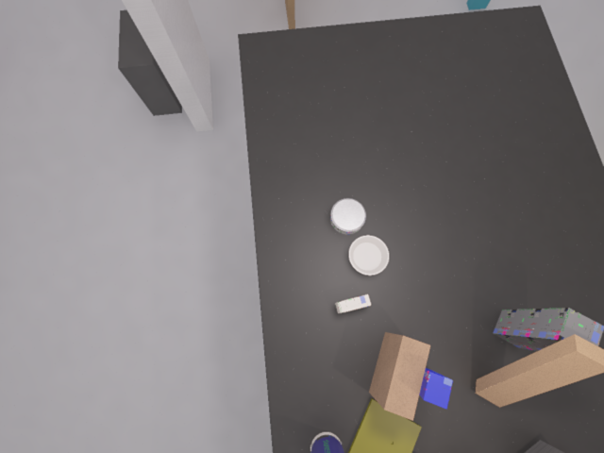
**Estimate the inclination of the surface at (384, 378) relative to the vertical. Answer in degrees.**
0

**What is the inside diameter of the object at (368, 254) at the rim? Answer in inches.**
3.5

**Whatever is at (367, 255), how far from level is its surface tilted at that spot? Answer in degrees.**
0

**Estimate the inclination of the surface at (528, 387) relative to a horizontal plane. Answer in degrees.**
61

